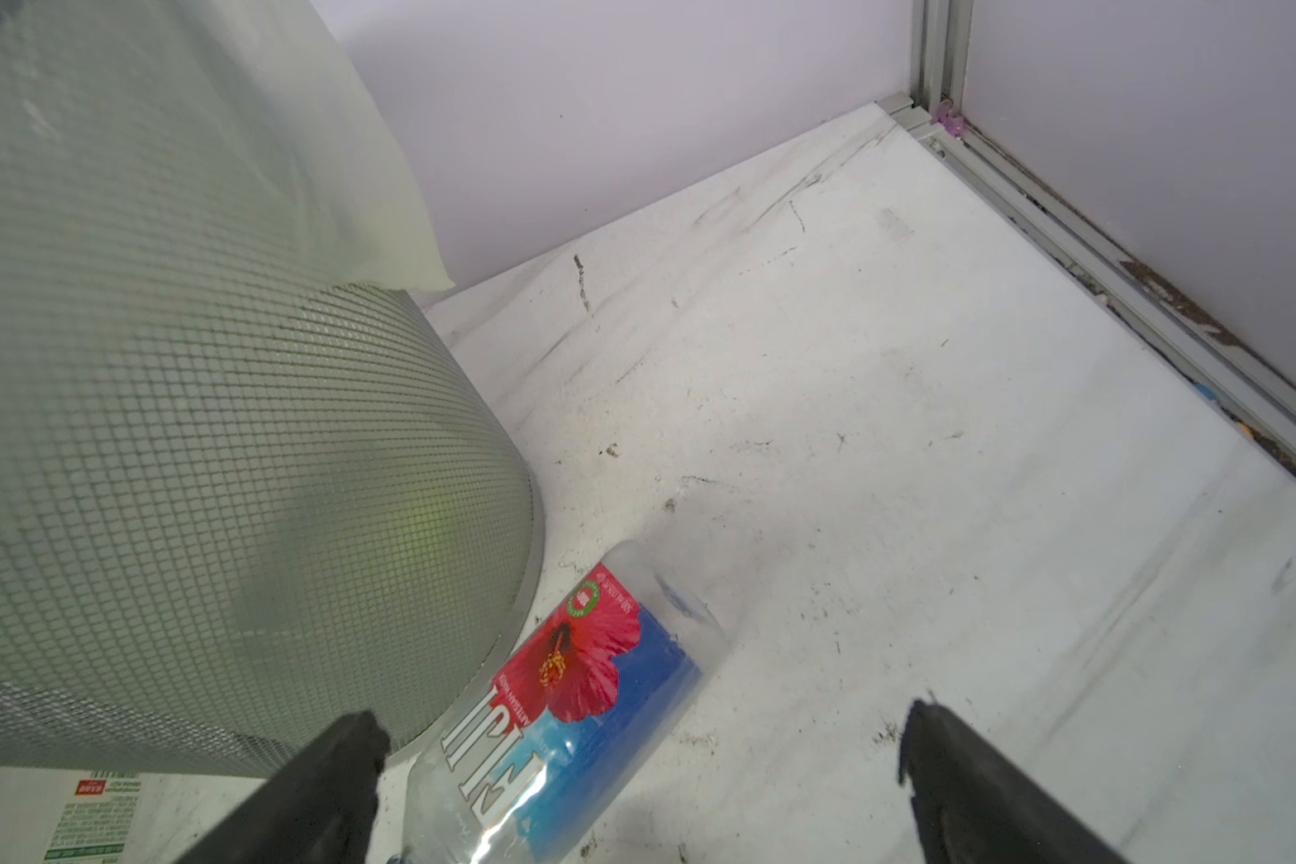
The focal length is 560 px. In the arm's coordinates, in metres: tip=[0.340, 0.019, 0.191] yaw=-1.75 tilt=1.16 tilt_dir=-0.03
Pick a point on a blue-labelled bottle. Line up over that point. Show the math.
Blue-labelled bottle: at (532, 753)
Going straight down, the gripper lands at: (786, 832)
Offset right in the image ≈ -0.083 m
Offset up in the image ≈ 0.021 m
Image right, in the arm's axes = (cos(yaw), sin(yaw)) = (cos(-1.75), sin(-1.75)) = (-0.178, -0.984)
Image up, in the arm's axes = (-sin(yaw), cos(yaw)) = (0.984, -0.178)
Move = offset right * image right + offset up * image up = -0.083 * (-0.178, -0.984) + 0.021 * (0.984, -0.178) = (0.035, 0.078) m
New position = tip + move = (0.340, 0.019) + (0.035, 0.078) = (0.375, 0.097) m
Length of the move = sqrt(0.035^2 + 0.078^2) = 0.085 m
Lined up before moving (within 0.02 m)? 0.085 >= 0.02, so no
